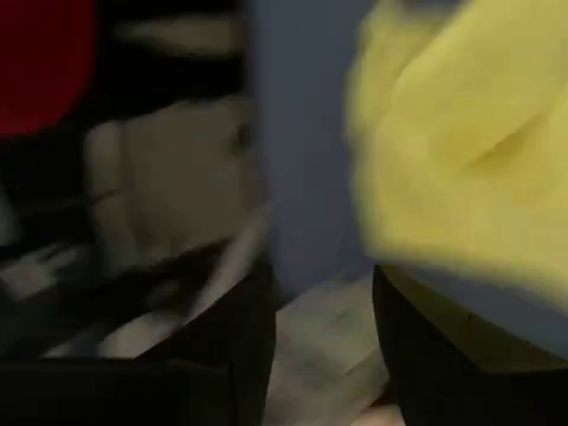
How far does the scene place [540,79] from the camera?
0.808ft

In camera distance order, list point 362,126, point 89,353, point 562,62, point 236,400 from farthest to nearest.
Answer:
point 89,353
point 362,126
point 562,62
point 236,400

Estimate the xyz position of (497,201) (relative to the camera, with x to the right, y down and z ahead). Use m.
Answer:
(0.154, -0.008, 0.276)

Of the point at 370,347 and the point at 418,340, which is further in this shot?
the point at 370,347

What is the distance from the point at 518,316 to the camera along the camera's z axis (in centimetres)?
29.1

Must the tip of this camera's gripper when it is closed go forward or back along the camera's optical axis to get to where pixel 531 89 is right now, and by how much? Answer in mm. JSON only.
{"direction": "forward", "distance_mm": 141}

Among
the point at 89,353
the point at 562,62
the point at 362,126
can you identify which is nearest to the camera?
the point at 562,62

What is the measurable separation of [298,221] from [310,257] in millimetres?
40

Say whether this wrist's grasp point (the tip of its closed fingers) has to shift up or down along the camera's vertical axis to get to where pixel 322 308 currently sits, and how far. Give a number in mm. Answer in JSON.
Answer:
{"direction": "down", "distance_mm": 59}

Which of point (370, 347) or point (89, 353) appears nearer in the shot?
point (370, 347)

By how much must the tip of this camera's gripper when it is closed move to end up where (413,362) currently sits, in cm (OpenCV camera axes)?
(1.5, 1.1, -3.1)

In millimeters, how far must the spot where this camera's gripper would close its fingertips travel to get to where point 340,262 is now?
284

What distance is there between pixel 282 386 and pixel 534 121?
24.7 cm

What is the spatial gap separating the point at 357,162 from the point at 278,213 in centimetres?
11.4

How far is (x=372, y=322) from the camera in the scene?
0.303 metres

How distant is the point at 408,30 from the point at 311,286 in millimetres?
262

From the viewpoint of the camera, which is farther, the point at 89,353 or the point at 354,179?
the point at 89,353

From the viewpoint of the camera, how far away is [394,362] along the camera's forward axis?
0.088m

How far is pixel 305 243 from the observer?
0.410 meters

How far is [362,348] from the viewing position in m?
0.275

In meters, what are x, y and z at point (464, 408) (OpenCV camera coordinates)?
(0.029, 0.031, 0.060)

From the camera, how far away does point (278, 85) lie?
1.269ft

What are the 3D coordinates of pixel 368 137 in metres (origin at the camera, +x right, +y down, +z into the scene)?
(0.073, -0.065, 0.331)

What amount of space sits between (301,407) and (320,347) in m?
0.042

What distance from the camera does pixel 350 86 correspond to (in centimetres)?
33.7

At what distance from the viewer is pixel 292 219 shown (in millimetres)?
413

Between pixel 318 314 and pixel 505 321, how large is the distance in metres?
0.146
